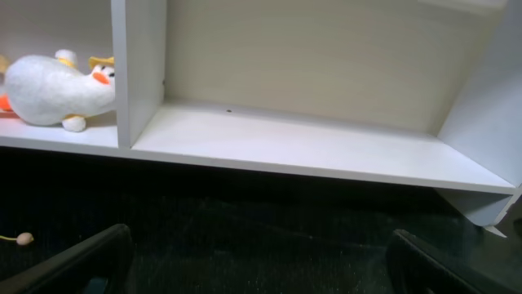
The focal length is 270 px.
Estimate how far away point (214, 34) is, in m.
0.43
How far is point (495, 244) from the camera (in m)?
0.40
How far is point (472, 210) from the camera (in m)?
0.44
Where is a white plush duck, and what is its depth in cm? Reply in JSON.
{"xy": [55, 95], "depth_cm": 27.7}
